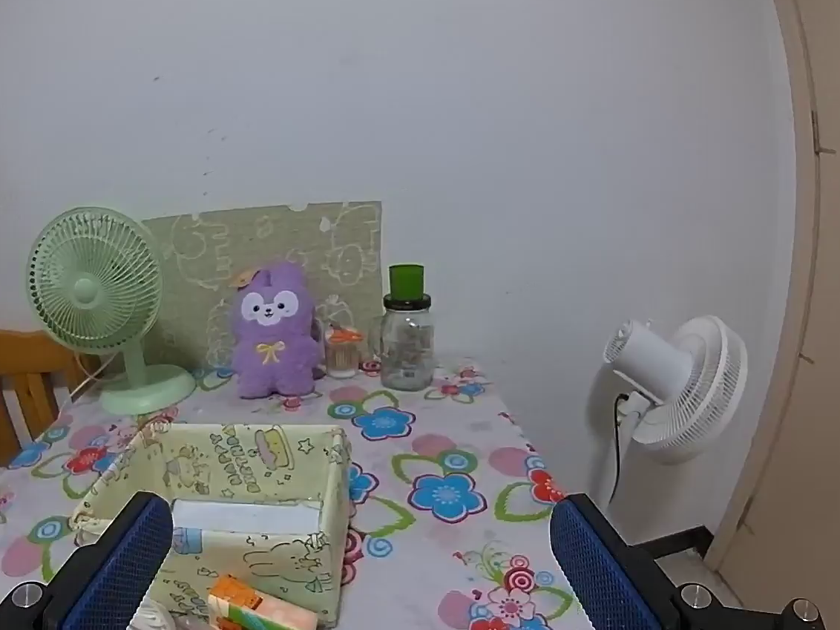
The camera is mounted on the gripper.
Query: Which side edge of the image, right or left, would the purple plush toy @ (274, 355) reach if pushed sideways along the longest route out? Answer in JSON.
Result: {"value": "right"}
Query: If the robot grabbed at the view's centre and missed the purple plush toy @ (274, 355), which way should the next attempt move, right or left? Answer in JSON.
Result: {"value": "left"}
